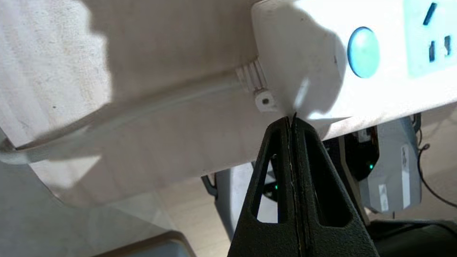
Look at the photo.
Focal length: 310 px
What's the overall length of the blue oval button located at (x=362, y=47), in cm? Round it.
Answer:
Around 2 cm
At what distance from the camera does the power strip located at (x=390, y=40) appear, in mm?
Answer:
Around 123 mm
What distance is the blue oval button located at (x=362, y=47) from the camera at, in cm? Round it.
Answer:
Around 12 cm
